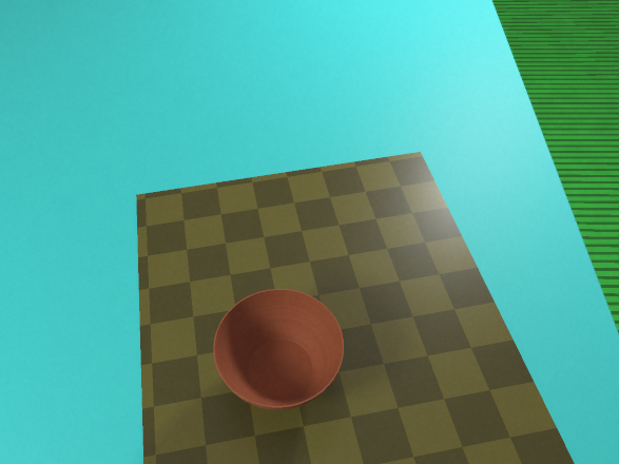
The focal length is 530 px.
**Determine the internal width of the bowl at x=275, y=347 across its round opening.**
approx. 100 millimetres

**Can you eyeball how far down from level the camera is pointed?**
approx. 51°

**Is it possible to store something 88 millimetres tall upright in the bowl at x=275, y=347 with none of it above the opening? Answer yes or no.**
no

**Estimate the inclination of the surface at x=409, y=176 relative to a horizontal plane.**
approx. 0°

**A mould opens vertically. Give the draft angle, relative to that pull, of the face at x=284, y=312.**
approx. 27°

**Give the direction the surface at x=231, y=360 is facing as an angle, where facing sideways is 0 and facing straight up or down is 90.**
approx. 29°

